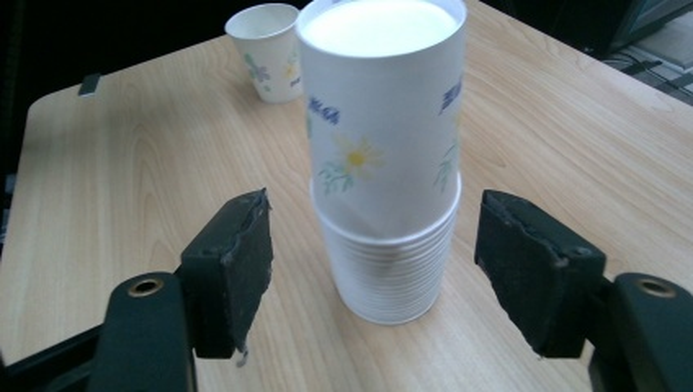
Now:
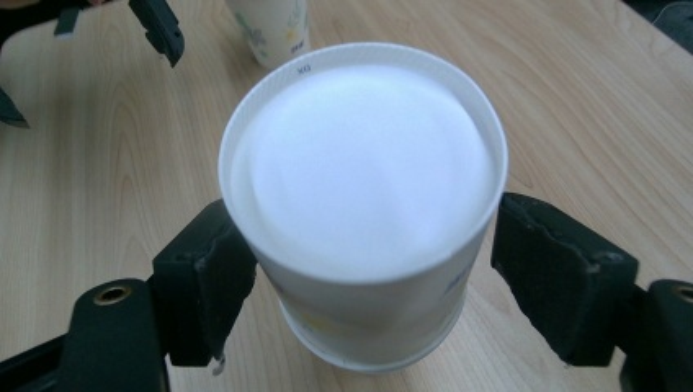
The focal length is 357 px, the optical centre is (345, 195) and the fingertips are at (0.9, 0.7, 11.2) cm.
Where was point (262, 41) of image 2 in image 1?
[266, 77]
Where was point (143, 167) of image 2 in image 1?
[163, 185]
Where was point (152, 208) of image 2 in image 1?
[175, 216]
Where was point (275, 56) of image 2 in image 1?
[277, 90]
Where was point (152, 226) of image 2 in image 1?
[176, 230]
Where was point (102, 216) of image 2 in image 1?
[127, 228]
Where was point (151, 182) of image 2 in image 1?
[172, 196]
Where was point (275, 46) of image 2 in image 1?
[277, 81]
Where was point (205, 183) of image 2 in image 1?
[222, 192]
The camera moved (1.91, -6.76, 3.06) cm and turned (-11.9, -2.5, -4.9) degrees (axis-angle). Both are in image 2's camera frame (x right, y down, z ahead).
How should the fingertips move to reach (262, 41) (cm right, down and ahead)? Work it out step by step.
Same point in image 1: (266, 77)
Lens distortion: small
Without the rotation = (266, 77) rotated by (11.9, 2.5, 4.9) degrees = (290, -18)
Disparity in y = -18 - 41 = -59 px
Pixels from centre = -18 - 195 = -213 px
Depth = (focal length * move down - pixels from centre * move ahead) / disparity = (357 * (-6.76) - (-213) * 3.06) / (-59) = (-2413.32 - (-651.78)) / (-59) = -1761.54 / (-59) = 29.9 cm
Right of the camera ≈ -7.0 cm
Down from the camera ≈ -13.0 cm
From the fingertips = (right, down, depth) - fingertips = (-7.0, -13.0, 29.9) - (0.9, 0.7, 11.2) = (-7.9, -13.7, 18.7) cm
Between the fingers? no
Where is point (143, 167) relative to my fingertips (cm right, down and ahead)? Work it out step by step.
Same point in image 1: (163, 185)
Lens distortion: small
Without the rotation = (163, 185) rotated by (11.9, 2.5, 4.9) degrees = (181, 95)
Disparity in y = 95 - 167 = -72 px
Pixels from centre = 95 - 195 = -100 px
Depth = (focal length * move down - pixels from centre * move ahead) / disparity = (357 * (-6.76) - (-100) * 3.06) / (-72) = (-2413.32 - (-306)) / (-72) = -2107.32 / (-72) = 29.3 cm
Right of the camera ≈ -16.8 cm
Down from the camera ≈ -2.3 cm
From the fingertips = (right, down, depth) - fingertips = (-16.8, -2.3, 29.3) - (0.9, 0.7, 11.2) = (-17.7, -3.0, 18.1) cm
Between the fingers? no
